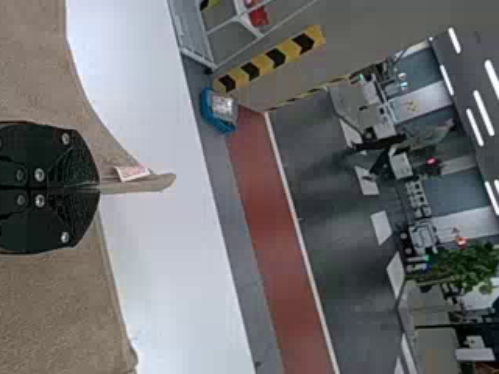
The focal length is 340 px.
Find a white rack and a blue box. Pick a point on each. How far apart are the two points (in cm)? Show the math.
White rack: at (192, 35), depth ≈ 223.8 cm
Blue box: at (208, 116), depth ≈ 217.8 cm
Difference in the image plane ≈ 56.2 cm
Depth difference = 223.8 − 217.8 = 6.0 cm
Straight-line distance = √(difference in the image plane² + depth difference²) = √(56.2² + 6.0²) = 56.5 cm
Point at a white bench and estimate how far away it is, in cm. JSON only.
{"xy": [166, 250], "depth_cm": 39.5}
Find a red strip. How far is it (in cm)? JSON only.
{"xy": [278, 257], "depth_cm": 264.0}
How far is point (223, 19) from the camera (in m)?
2.382
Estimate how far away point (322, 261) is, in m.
3.440
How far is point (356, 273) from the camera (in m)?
4.315
